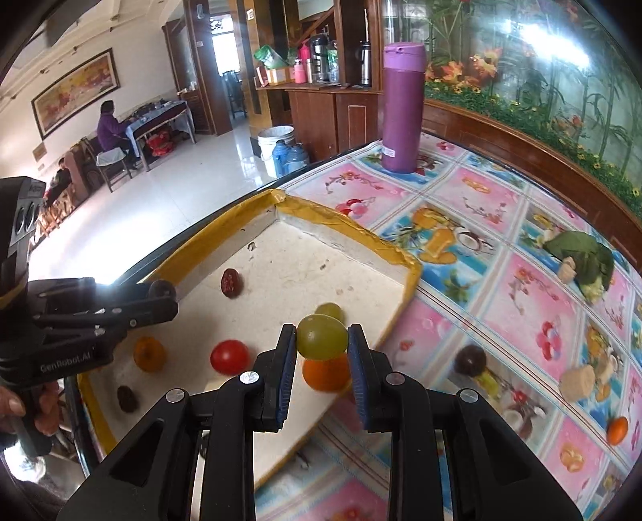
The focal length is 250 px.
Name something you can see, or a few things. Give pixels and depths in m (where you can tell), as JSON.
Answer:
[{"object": "flowered tablecloth", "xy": [502, 289], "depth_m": 0.208}, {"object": "orange", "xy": [325, 375], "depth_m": 0.149}, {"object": "green grape", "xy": [321, 336], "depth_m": 0.112}, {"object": "dark round fruit", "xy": [470, 359], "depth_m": 0.151}, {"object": "beige block", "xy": [577, 383]}]

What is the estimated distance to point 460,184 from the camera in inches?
13.36

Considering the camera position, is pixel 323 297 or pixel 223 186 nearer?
pixel 323 297

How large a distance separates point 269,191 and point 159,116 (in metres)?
3.448

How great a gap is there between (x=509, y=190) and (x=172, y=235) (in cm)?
186.6

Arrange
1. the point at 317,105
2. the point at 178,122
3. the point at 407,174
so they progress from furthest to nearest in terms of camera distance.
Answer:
the point at 178,122 > the point at 317,105 > the point at 407,174

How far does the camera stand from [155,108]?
246.8cm

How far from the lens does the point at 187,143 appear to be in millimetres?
3026

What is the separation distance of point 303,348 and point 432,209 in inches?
10.62

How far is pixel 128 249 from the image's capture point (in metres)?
1.517

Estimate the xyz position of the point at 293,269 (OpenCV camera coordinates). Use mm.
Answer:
(-25, 1, 245)

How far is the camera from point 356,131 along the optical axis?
4.156ft

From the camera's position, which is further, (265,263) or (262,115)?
(262,115)

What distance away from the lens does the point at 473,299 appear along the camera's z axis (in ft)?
0.671

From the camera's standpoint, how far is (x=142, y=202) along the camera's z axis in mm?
1979

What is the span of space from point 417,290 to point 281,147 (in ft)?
5.192

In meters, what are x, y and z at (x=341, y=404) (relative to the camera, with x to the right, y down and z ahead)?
(0.016, 0.101, 0.161)

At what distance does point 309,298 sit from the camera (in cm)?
22.2
